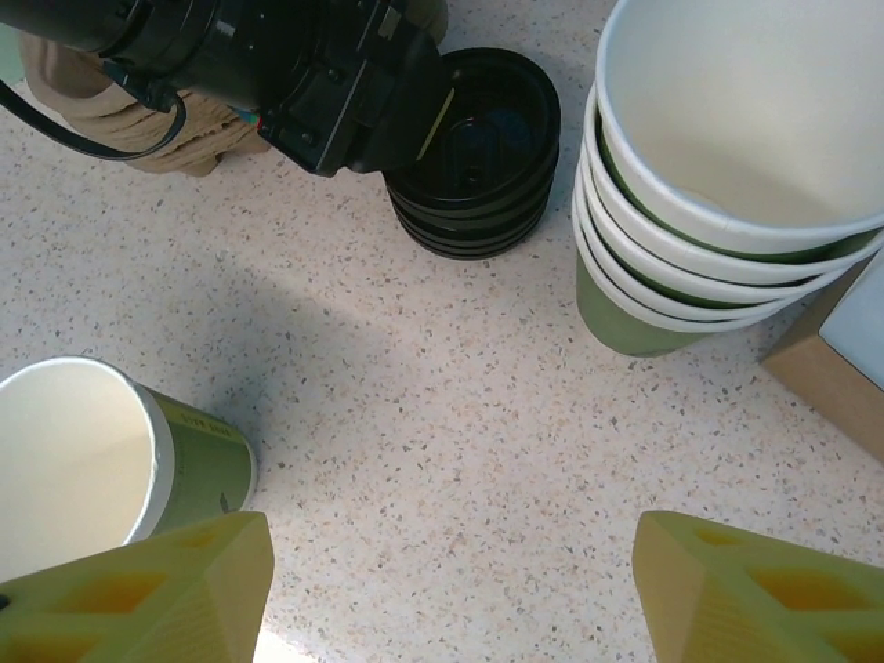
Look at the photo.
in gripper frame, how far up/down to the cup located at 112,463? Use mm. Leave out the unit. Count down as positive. 103
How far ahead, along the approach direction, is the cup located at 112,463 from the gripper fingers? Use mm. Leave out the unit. 144
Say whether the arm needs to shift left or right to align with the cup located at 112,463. left
